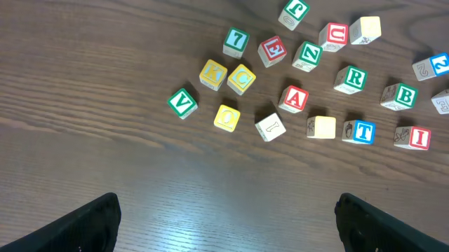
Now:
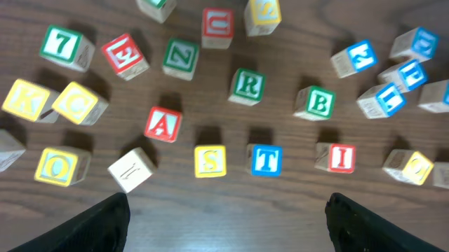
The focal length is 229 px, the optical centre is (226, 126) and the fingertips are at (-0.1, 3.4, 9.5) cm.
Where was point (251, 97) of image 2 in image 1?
[356, 86]
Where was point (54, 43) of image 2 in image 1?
[232, 38]
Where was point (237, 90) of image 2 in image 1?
[347, 81]
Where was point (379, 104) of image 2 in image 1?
out of view
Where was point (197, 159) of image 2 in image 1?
[316, 124]
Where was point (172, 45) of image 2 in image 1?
[305, 45]
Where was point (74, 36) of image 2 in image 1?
[245, 35]
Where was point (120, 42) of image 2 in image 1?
[272, 41]
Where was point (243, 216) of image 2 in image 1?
[337, 174]
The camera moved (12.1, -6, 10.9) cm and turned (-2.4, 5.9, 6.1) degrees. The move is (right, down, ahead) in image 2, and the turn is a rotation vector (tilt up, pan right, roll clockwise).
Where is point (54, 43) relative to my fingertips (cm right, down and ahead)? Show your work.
Match in image 1: (232, 38)
Lens distortion: small
Corrected for the turn = (232, 38) rotated by (2.4, -5.9, -6.1) degrees = (198, 27)
Parallax in x = 198 - 54 = 144 px
Pixels from centre = 198 - 226 = -28 px
Depth = (focal length * move right - pixels from centre * move ahead) / parallax = (229 * 12.1 - (-28) * 10.9) / 144 = (2770.9 - (-305.2)) / 144 = 3076.1 / 144 = 21.4 cm
Right of the camera ~ -16.3 cm
Down from the camera ~ -7.9 cm
From the fingertips = (right, down, depth) - fingertips = (-16.3, -7.9, 21.4) - (-0.1, 3.4, 9.5) = (-16.2, -11.3, 11.9) cm
Between the fingers? no
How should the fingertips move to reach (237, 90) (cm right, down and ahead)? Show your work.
Match in image 1: (347, 81)
Lens distortion: small
Corrected for the turn = (347, 81) rotated by (2.4, -5.9, -6.1) degrees = (314, 62)
Parallax in x = 314 - 237 = 77 px
Pixels from centre = 314 - 226 = 88 px
Depth = (focal length * move right - pixels from centre * move ahead) / parallax = (229 * 12.1 - 88 * 10.9) / 77 = (2770.9 - 959.2) / 77 = 1811.7 / 77 = 23.5 cm
Right of the camera = (x - centre x) * depth / focal length = (237 - 226) * 23.5 / 229 = 1.1 cm
Down from the camera = (y - centre y) * depth / focal length = (90 - 126) * 23.5 / 229 = -3.7 cm
From the fingertips = (right, down, depth) - fingertips = (1.1, -3.7, 23.5) - (-0.1, 3.4, 9.5) = (1.2, -7.1, 14.0) cm
Between the fingers? no
